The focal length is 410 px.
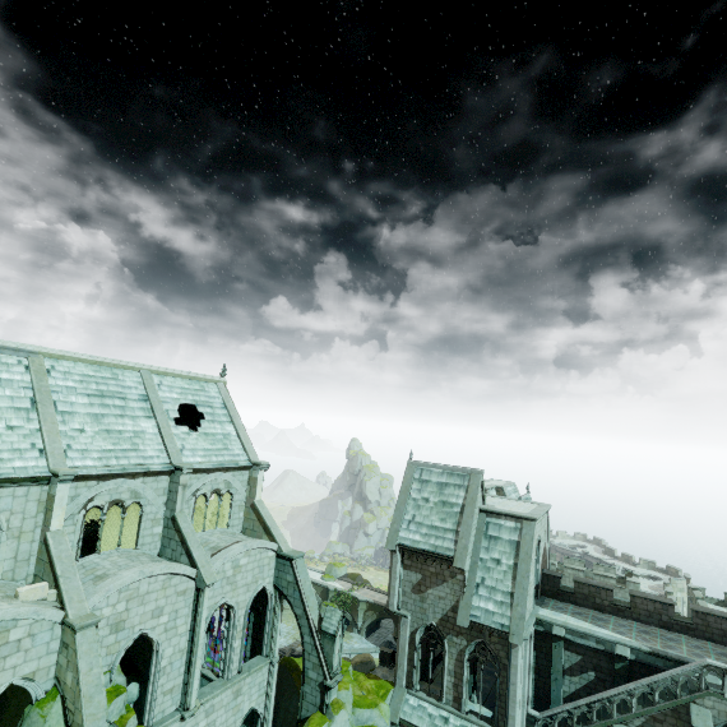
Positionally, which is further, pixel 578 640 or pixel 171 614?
pixel 578 640

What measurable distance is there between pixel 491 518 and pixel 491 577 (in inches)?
138

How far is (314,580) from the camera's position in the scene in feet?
193

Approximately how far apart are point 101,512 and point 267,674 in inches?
557

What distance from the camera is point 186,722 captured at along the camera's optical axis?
19887 millimetres

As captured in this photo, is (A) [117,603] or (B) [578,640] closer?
(A) [117,603]

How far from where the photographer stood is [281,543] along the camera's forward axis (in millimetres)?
25556

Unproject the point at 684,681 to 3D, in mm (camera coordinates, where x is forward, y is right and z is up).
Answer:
(18597, 15511, -15486)

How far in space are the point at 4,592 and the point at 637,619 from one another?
109 ft

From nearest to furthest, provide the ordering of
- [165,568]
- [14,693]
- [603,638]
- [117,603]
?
[117,603] → [165,568] → [603,638] → [14,693]

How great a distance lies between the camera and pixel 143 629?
18366 mm

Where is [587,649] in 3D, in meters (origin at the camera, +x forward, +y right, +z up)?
(22.90, 13.18, -16.98)

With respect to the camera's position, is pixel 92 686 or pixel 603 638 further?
pixel 603 638

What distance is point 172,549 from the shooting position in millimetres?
22136

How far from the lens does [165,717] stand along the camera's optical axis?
19166mm

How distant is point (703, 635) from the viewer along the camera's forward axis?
75.0 ft

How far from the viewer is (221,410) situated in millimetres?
29840

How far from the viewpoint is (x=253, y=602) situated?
26.1 meters

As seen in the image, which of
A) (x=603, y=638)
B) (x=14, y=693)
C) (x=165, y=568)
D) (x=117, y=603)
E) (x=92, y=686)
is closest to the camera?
(x=92, y=686)

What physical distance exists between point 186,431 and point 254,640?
14.0 meters

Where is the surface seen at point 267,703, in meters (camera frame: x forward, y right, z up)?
(24.00, -5.78, -20.66)

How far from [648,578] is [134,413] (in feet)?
255

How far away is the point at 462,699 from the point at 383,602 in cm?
3333
